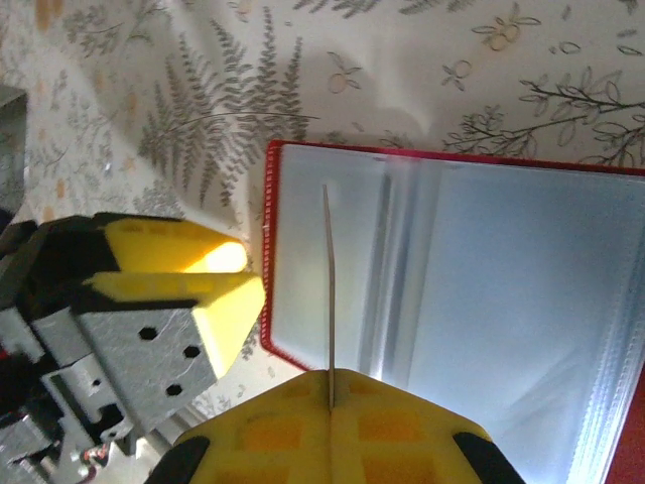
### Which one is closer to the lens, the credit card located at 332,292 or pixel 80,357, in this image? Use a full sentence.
In this photo, of the credit card located at 332,292 and pixel 80,357, the one closer to the camera is pixel 80,357.

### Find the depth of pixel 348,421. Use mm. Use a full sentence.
The camera sees pixel 348,421 at a depth of 68mm.

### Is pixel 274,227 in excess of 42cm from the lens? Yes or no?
no

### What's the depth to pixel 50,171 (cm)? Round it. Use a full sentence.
In camera coordinates, pixel 50,171 has a depth of 39cm.

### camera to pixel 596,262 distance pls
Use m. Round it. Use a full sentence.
From where the picture was taken, pixel 596,262 is about 0.10m away.

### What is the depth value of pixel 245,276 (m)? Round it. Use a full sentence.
Pixel 245,276 lies at roughly 0.16m from the camera.

